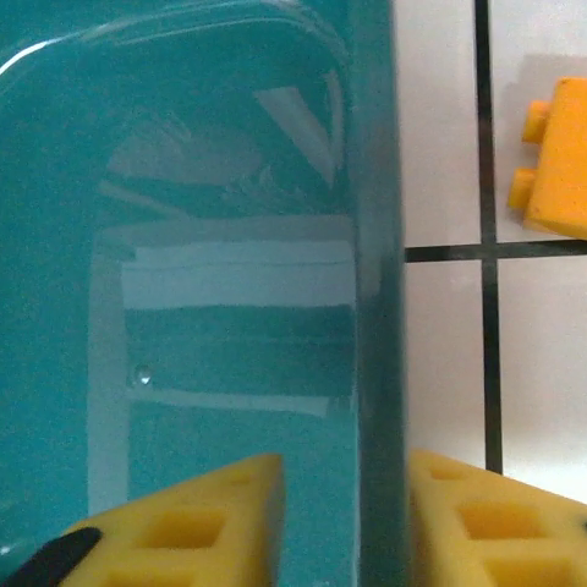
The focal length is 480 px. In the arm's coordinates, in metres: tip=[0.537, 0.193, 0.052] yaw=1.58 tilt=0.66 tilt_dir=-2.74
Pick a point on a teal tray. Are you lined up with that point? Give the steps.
Teal tray: at (169, 239)
Spot straight below the gripper: (368, 452)
Gap right in the picture ~ -0.055 m
Gap up in the picture ~ 0.058 m
Picture right, in the arm's axes = (cos(yaw), sin(yaw)) = (cos(1.58), sin(1.58)) = (-0.009, 1.000)
Picture up, in the arm's axes = (-sin(yaw), cos(yaw)) = (-1.000, -0.009)
Move = gap right * picture right + gap up * picture up = -0.055 * (-0.009, 1.000) + 0.058 * (-1.000, -0.009) = (-0.058, -0.056) m
New position = tip + move = (0.537, 0.193) + (-0.058, -0.056) = (0.479, 0.137) m
Length of the move = sqrt((-0.058)**2 + (-0.056)**2) = 0.081 m
Lined up (within 0.02 m)? 0.081 >= 0.02, so no
